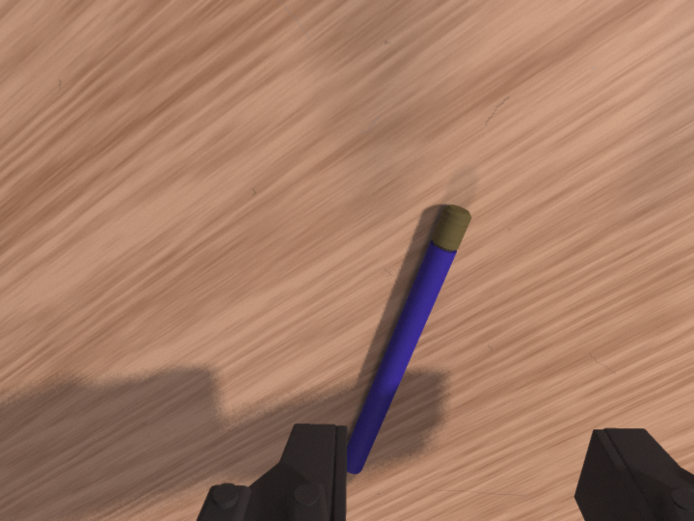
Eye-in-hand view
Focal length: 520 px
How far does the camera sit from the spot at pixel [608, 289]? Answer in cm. The depth is 14.7 cm.
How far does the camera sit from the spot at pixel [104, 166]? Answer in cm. The depth is 13.4 cm.
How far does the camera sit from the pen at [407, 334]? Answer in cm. The depth is 14.5 cm.
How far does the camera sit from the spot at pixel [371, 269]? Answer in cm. The depth is 14.5 cm.
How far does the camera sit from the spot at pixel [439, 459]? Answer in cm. The depth is 17.4 cm.
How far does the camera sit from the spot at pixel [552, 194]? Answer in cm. The depth is 13.5 cm.
